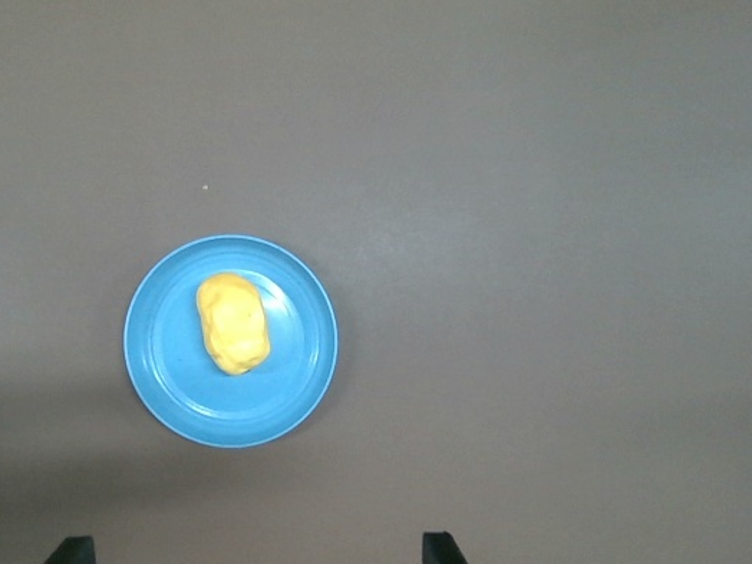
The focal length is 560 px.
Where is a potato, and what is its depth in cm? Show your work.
Location: (234, 322)
Opposite edges: (225, 273), (242, 372)
Apparent span = √((242 − 225)² + (372 − 273)²) = 100 px
True span ≈ 8.9 cm
Distance from the camera = focal length × true span ÷ apparent span = 560 × 8.9 ÷ 100 = 49.8 cm
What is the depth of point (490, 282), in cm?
54.2
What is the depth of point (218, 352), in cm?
48.8
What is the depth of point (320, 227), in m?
0.534
